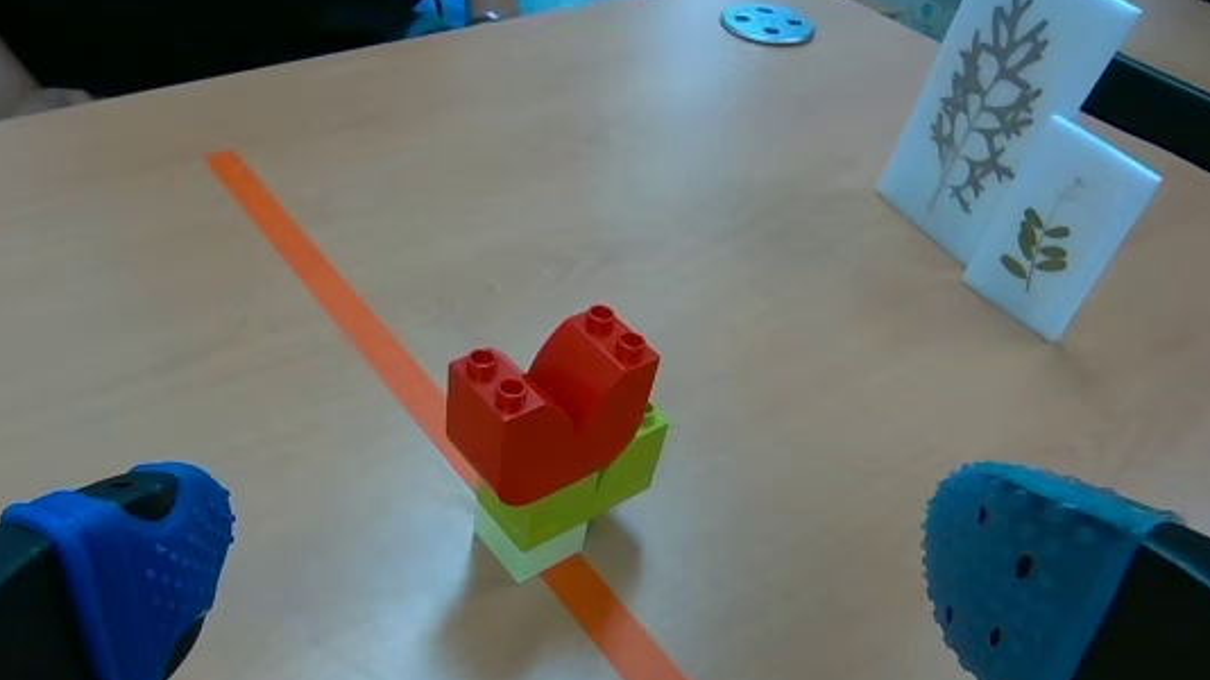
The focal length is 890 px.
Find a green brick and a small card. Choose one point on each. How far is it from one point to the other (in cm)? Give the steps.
Green brick: at (628, 474), depth ≈ 33.4 cm
Small card: at (1061, 221), depth ≈ 43.9 cm
Difference in the image plane ≈ 26.2 cm
Depth difference = 43.9 − 33.4 = 10.5 cm
Total distance = √(difference in the image plane² + depth difference²) = √(26.2² + 10.5²) = 28.2 cm
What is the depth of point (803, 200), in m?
0.533
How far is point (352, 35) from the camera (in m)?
0.841
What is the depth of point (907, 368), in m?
0.441
